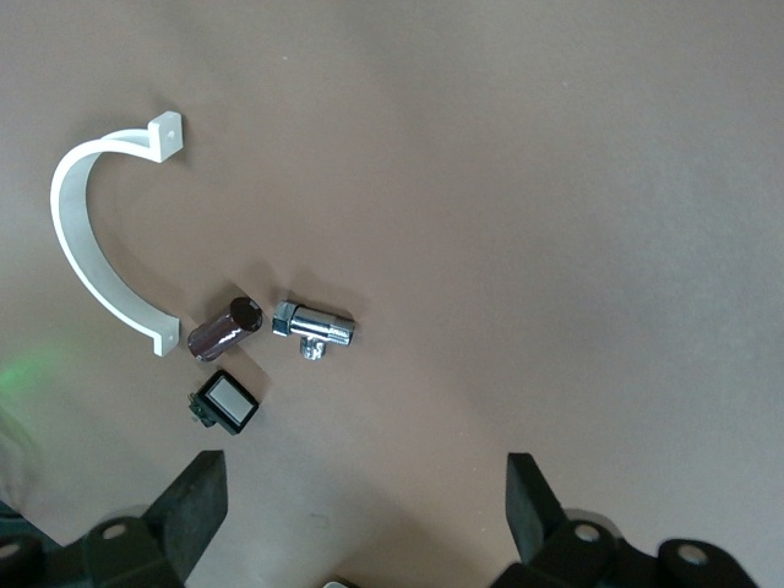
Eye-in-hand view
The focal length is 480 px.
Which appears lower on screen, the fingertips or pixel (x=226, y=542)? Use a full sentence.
Pixel (x=226, y=542) is lower in the image.

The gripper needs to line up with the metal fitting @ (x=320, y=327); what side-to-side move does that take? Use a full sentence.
The left/right displacement of the metal fitting @ (x=320, y=327) relative to the tool tip is 0.045 m to the left.

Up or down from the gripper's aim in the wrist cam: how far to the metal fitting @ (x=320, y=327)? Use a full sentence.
Measured in the wrist cam image, the metal fitting @ (x=320, y=327)'s vertical distance from the end effector's aim line is 0.026 m up.

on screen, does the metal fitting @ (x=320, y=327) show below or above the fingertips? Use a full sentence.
The metal fitting @ (x=320, y=327) appears above the fingertips in the picture.

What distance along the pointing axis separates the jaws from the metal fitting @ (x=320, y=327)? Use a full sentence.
The gripper's remaining advance to be level with the metal fitting @ (x=320, y=327) is 0.183 m.

